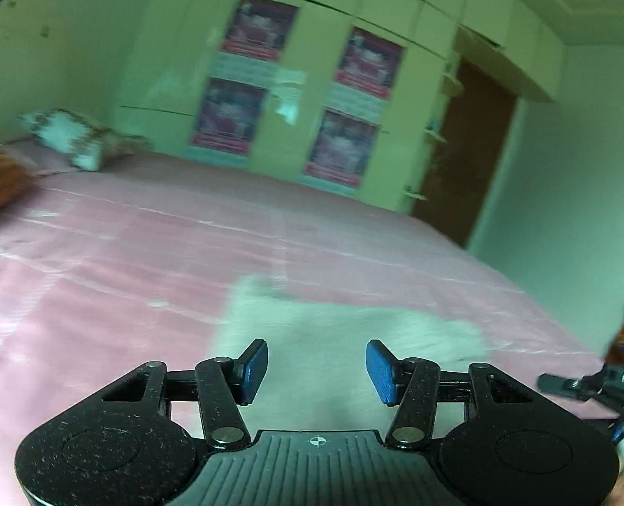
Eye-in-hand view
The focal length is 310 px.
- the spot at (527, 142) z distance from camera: 237 centimeters
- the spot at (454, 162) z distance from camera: 258 centimeters
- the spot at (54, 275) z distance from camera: 28 centimeters
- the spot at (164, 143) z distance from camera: 170 centimeters
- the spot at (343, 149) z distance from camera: 195 centimeters
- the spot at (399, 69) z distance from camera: 177 centimeters
